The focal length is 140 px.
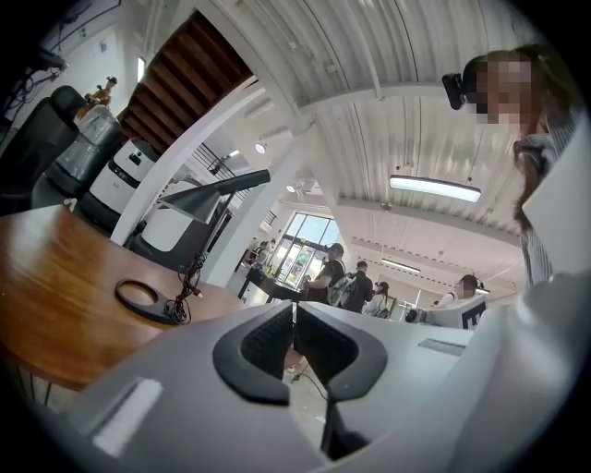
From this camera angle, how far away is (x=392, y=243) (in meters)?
3.42

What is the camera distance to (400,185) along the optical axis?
1.51 m

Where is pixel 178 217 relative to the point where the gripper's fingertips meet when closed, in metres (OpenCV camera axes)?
(-1.175, -0.235, 1.048)

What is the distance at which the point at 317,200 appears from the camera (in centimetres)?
710.6

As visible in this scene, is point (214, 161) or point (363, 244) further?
point (214, 161)

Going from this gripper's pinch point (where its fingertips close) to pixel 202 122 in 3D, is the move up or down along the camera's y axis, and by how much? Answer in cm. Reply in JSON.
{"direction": "up", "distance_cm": 105.8}

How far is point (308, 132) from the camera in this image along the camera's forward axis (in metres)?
1.62

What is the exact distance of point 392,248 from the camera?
3.65m

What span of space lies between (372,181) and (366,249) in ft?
9.33

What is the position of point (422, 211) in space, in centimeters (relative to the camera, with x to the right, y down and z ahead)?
(224.9, -43.2, 193.2)

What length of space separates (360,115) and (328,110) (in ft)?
1.37

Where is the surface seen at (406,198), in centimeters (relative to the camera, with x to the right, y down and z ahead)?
(192.0, -64.3, 197.3)

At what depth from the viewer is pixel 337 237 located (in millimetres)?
6436

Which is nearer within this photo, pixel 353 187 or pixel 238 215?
pixel 238 215

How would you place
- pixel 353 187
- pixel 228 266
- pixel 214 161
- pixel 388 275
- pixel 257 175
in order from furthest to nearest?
pixel 214 161 → pixel 388 275 → pixel 353 187 → pixel 228 266 → pixel 257 175

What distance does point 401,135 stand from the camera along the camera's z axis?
1216 millimetres

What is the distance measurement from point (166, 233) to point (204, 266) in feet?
1.69

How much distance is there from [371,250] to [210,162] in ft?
26.17

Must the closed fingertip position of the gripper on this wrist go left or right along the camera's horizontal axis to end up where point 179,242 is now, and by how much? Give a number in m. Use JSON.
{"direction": "left", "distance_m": 1.177}

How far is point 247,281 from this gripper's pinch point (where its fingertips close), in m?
1.71

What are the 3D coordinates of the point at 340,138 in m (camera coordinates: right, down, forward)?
(0.653, -1.403, 1.712)

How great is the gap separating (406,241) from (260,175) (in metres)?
3.95

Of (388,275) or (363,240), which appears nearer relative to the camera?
(363,240)

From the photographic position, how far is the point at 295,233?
724.8 cm

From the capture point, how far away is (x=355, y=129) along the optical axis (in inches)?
58.65

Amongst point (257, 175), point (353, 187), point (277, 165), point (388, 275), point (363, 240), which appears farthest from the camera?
point (388, 275)

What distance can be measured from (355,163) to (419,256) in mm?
3417
